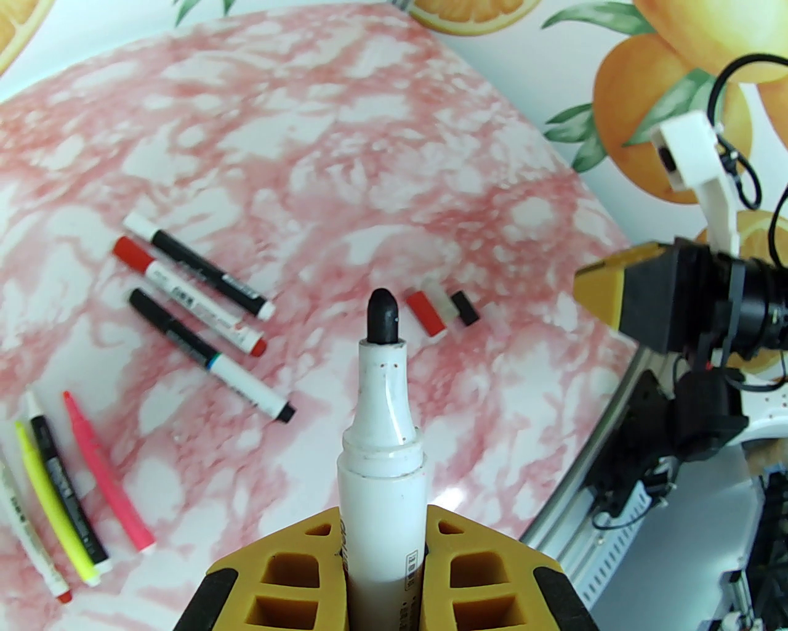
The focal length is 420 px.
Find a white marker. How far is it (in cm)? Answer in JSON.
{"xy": [381, 465], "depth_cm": 5.8}
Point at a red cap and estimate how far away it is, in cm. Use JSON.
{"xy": [127, 251], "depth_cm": 26.4}
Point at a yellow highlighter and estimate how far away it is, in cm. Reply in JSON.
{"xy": [66, 535], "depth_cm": 17.3}
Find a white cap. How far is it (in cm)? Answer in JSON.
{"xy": [135, 222], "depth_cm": 27.5}
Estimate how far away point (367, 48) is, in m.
0.499
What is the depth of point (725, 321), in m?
0.158
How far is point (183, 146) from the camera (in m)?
0.330
